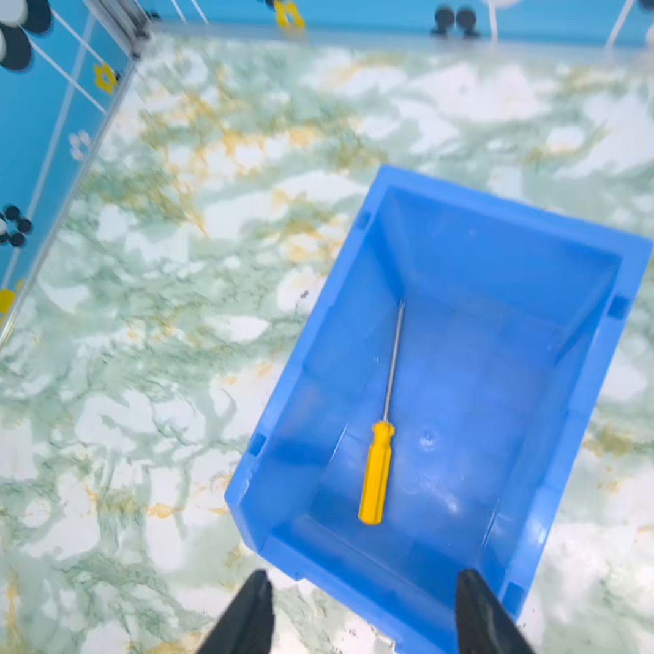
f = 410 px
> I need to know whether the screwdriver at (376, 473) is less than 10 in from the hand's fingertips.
Yes
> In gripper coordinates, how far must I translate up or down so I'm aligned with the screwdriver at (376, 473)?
4.6 in down
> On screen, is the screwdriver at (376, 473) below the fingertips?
No
